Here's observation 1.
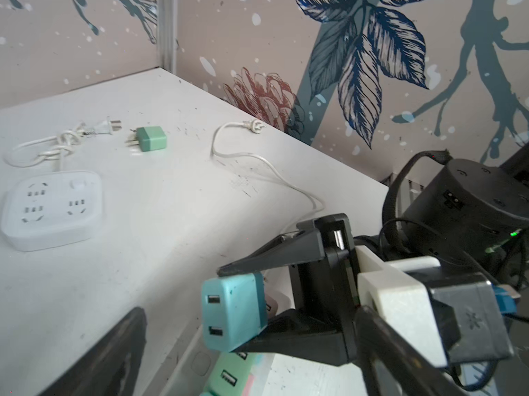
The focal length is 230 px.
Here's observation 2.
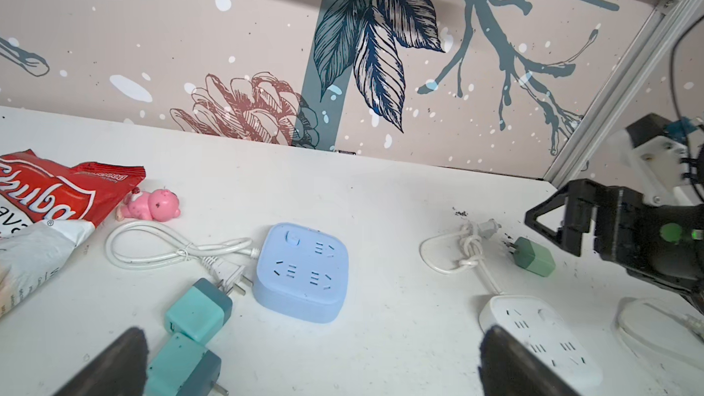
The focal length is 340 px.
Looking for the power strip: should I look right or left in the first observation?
left
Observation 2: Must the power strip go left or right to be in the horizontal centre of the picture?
left
